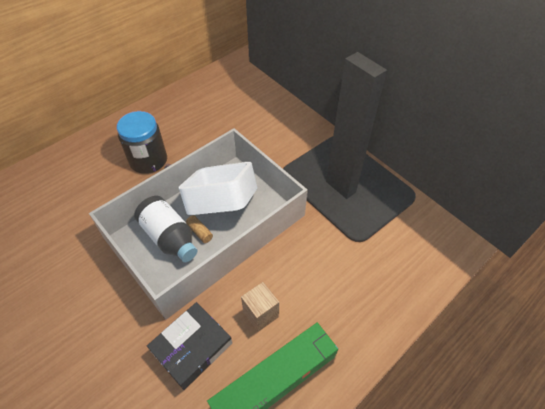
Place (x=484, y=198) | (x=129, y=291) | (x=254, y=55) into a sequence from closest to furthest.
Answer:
(x=484, y=198), (x=129, y=291), (x=254, y=55)

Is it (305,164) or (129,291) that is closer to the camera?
(129,291)

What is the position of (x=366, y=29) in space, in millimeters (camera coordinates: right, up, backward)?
(127, 236, -569)

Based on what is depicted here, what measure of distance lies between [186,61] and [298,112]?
337 mm

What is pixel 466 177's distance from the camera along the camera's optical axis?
0.57m

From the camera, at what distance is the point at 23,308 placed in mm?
668

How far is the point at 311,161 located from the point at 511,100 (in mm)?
422

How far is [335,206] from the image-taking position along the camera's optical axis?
30.46 inches

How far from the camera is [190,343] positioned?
1.979 ft

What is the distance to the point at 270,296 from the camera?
61.7 centimetres

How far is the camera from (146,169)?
0.82 m

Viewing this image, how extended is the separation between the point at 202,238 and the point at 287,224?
5.90 inches

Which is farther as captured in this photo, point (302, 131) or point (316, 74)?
point (302, 131)

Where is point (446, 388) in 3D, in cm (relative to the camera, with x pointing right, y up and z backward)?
(55.6, -58.5, -134.8)

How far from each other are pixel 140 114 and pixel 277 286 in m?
0.41

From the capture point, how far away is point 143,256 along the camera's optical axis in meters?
0.72

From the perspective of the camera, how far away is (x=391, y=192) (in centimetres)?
79.2
